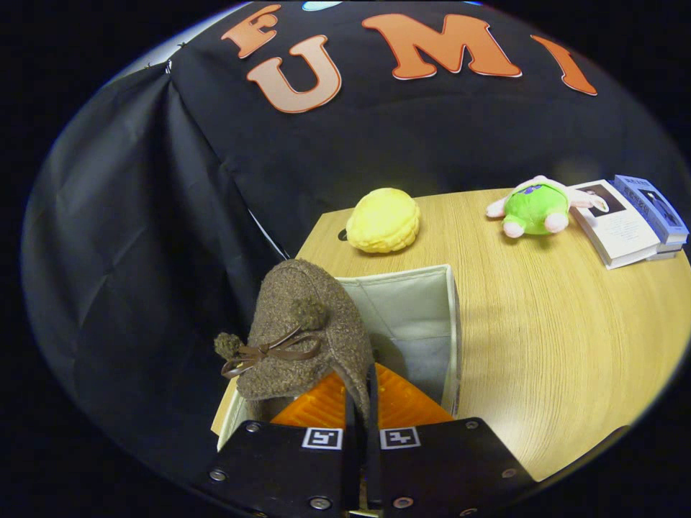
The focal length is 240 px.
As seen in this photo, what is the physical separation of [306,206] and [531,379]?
88.1 centimetres

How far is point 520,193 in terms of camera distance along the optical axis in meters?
0.33

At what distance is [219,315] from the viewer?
76.8 cm

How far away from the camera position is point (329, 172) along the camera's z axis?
2.407 feet

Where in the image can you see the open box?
[452,324]

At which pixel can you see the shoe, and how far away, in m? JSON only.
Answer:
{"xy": [306, 330], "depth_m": 0.131}

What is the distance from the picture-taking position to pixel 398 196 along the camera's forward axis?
1.554 ft

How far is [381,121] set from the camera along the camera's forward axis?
55.1 centimetres

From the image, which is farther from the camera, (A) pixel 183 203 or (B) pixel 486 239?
(A) pixel 183 203

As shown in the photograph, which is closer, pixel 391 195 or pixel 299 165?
pixel 391 195

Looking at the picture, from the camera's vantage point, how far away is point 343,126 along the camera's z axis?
595mm

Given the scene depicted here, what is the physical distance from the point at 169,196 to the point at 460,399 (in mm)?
979

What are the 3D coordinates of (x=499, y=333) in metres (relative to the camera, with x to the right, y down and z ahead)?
(0.219, 0.121, 0.270)

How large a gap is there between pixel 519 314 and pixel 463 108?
0.57 m

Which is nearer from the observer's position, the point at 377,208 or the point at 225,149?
the point at 377,208

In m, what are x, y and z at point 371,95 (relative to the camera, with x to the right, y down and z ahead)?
(0.057, -0.517, 0.493)

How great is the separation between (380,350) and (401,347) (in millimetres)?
31

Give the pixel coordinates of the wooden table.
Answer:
[564,346]

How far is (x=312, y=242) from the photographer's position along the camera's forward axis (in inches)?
27.07

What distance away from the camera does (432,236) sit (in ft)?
1.61
